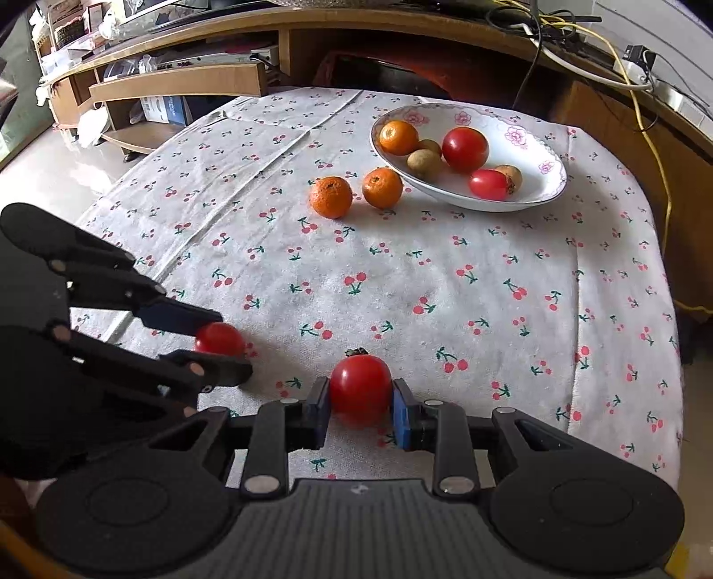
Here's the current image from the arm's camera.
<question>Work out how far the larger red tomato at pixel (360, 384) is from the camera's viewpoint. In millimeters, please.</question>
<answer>Around 132 millimeters.</answer>
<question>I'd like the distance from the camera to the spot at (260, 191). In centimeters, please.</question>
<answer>Around 26.9 centimeters.</answer>
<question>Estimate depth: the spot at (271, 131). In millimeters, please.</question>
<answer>Around 331 millimeters.</answer>
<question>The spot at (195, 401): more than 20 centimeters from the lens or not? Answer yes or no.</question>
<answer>No.</answer>
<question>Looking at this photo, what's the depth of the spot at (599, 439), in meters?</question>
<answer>Around 0.147 meters.</answer>
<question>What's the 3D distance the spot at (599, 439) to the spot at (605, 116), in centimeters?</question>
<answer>Around 38.0 centimeters.</answer>
